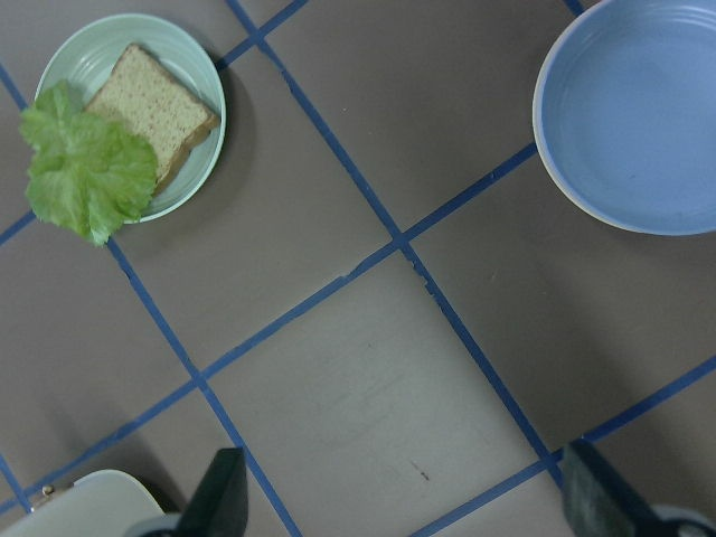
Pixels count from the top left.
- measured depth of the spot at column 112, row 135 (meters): 0.47
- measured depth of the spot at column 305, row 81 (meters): 0.48
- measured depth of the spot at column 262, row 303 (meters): 0.50
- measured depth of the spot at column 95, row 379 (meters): 0.52
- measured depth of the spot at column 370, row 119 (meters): 0.48
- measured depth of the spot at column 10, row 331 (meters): 0.53
